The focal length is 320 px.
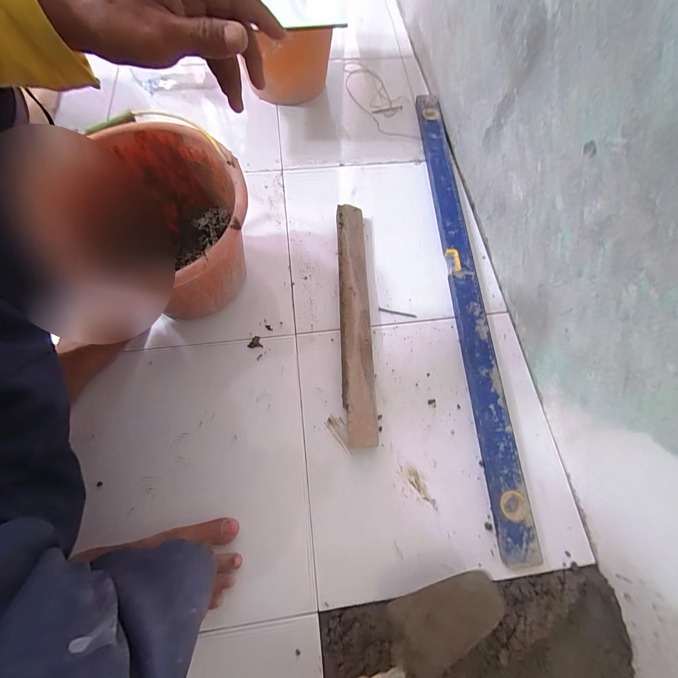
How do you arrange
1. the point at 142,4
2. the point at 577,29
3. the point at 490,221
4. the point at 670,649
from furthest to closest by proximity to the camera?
1. the point at 490,221
2. the point at 577,29
3. the point at 670,649
4. the point at 142,4

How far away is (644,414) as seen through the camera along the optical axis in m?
0.366

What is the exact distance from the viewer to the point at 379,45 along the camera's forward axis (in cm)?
94.4

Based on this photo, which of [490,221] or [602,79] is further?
[490,221]

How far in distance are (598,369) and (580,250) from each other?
163 mm

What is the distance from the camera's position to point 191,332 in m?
0.564

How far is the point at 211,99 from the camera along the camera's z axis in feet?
2.645

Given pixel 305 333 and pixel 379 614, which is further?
pixel 305 333

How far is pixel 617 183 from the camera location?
0.371m

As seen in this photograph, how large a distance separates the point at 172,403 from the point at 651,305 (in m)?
0.652

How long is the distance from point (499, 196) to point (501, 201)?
0.011 metres

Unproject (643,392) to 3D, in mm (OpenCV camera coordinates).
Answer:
(351, 62, 365)

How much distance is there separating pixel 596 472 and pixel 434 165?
0.649 m

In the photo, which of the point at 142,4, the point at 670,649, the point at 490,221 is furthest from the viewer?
the point at 490,221

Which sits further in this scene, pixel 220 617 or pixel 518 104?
pixel 518 104

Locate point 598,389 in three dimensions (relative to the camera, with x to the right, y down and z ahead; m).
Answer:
(0.348, 0.068, 0.426)

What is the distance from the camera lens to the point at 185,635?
20.1cm

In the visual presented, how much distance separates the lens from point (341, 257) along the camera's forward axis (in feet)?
1.916

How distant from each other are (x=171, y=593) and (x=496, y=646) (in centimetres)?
41.4

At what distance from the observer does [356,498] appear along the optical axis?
1.550ft

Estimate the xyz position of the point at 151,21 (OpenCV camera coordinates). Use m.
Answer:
(-0.144, -0.244, 0.243)

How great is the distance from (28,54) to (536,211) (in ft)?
2.035

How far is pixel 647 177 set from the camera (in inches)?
13.31
